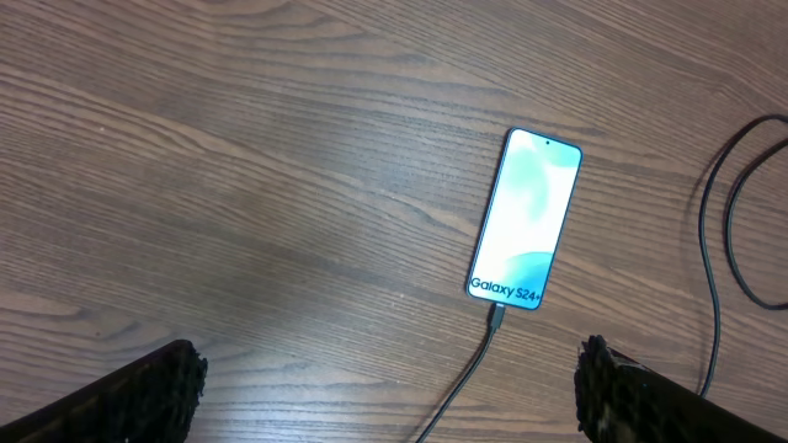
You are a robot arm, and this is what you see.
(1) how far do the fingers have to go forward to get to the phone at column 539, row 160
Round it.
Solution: 0.28 metres
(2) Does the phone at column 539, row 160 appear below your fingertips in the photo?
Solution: No
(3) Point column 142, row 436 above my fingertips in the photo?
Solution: No
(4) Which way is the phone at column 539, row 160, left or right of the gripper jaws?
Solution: Right
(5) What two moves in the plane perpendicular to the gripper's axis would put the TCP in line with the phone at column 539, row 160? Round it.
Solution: Right: 0.13 metres, down: 0.04 metres
